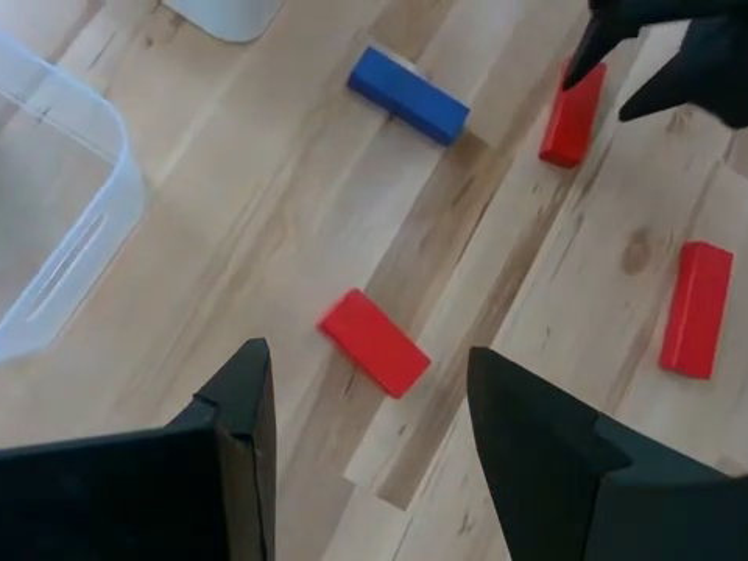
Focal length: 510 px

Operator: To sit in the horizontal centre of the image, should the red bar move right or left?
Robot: left
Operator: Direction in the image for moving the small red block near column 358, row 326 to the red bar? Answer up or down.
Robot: up
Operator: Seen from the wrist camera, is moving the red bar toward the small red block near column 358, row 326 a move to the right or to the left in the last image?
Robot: left
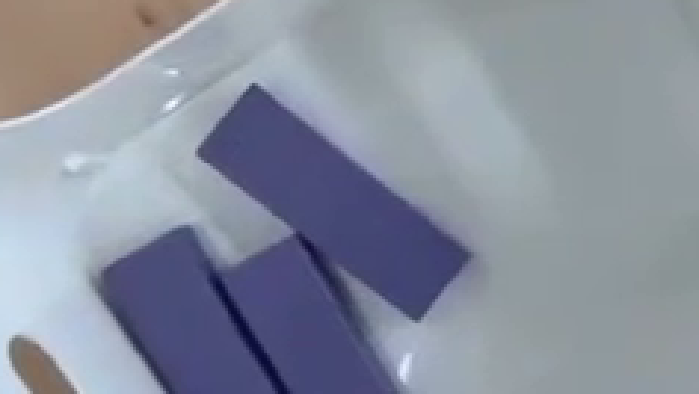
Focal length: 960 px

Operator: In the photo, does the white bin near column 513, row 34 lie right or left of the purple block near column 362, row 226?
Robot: right
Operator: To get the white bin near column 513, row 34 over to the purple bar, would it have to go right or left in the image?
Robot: left
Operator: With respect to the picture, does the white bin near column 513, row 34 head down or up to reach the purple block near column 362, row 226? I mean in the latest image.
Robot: down
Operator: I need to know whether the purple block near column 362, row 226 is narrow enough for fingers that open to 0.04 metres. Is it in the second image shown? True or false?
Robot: true
